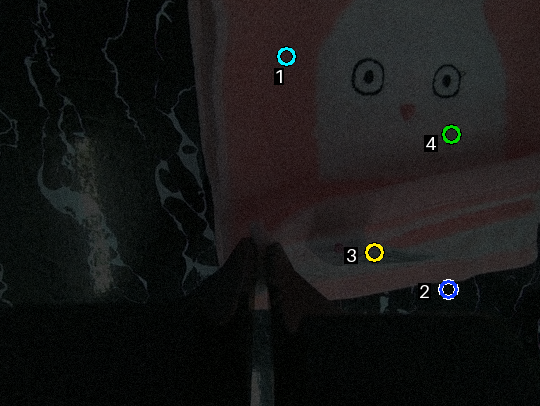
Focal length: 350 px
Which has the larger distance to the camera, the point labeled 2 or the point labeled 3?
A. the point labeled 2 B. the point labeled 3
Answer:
A
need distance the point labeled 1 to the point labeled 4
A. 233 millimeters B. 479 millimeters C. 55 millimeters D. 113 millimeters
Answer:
D
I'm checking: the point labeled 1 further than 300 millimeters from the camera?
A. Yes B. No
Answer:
B
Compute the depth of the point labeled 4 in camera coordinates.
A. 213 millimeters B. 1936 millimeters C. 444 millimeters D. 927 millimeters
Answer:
A
